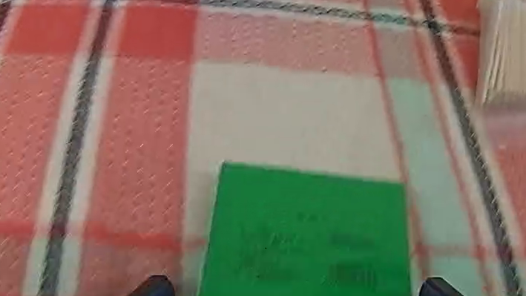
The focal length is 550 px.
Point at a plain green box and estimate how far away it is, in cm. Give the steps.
Location: (304, 260)
Opposite edges: (203, 260), (411, 282)
Apparent size = sqrt((411 - 203)^2 + (282 - 260)^2) = 209 px
True size ≈ 5.6 cm
Distance from the camera = focal length * true size / apparent size = 550 * 5.6 / 209 = 14.7 cm
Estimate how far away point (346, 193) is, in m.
0.160
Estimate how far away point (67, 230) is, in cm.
16.9
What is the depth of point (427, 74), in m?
0.241
